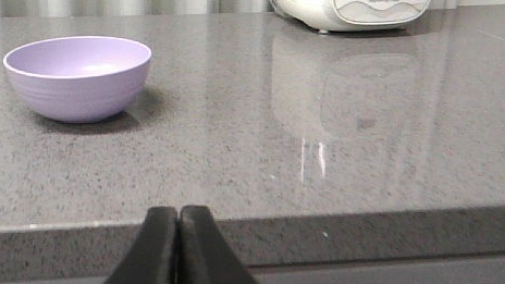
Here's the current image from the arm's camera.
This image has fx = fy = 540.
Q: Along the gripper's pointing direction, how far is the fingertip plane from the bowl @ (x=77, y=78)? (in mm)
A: About 316 millimetres.
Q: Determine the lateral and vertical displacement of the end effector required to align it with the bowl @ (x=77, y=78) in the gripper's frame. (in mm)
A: Left by 79 millimetres, down by 62 millimetres.
